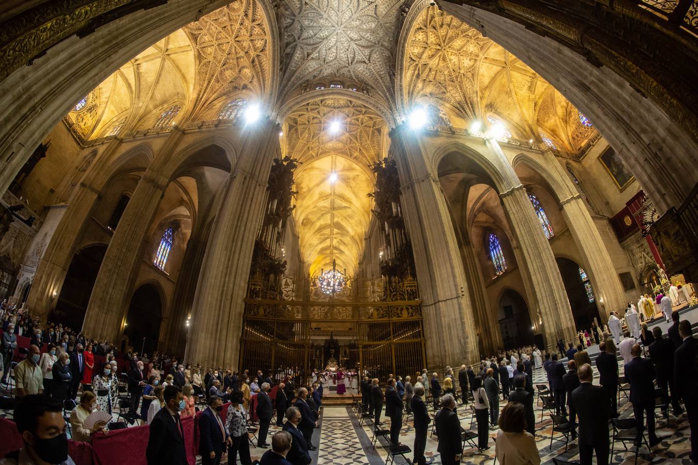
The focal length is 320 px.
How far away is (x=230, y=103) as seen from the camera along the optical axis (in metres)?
18.3

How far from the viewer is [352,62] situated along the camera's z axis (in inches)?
755

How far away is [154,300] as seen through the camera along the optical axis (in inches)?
847

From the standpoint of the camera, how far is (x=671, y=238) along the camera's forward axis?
197 inches

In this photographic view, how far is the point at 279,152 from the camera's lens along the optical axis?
67.4 ft

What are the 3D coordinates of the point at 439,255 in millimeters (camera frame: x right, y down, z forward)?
(3635, 927, 12930)

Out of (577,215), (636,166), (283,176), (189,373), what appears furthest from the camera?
(283,176)

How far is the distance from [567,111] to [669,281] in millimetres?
11190

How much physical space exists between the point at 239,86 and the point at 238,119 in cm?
258

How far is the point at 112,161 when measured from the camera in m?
15.3

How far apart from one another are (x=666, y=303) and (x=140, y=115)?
2324 centimetres

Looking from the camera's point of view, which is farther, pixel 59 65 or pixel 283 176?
pixel 283 176

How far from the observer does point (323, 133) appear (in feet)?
76.9

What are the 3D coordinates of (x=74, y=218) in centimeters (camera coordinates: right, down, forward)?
(-1189, -59, 1389)

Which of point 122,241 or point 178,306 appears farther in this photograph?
point 178,306

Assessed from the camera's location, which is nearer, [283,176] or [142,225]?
[142,225]

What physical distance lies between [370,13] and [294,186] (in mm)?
13665

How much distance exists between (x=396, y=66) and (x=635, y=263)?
15.7 meters

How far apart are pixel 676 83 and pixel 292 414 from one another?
6155 millimetres

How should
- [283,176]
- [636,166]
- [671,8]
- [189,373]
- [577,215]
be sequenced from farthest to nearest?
[283,176] > [577,215] > [189,373] > [636,166] > [671,8]

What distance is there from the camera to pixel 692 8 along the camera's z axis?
4270 mm

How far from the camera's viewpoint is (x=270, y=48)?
16.8 metres

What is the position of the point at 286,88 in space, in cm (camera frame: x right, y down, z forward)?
(-352, -806, 1797)
